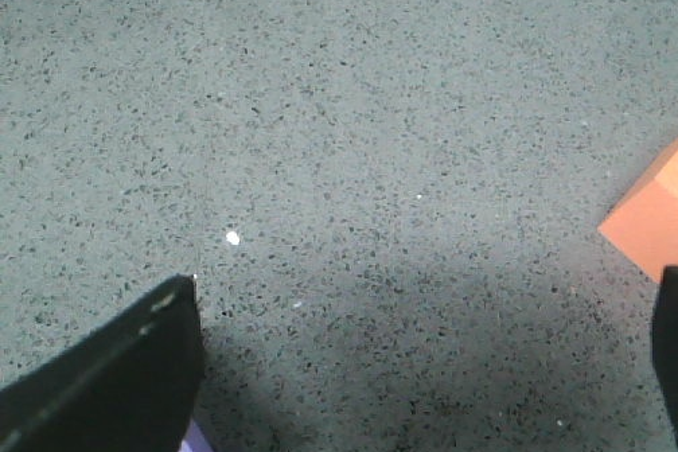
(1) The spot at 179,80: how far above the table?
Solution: approx. 0 millimetres
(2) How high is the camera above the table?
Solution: approx. 283 millimetres
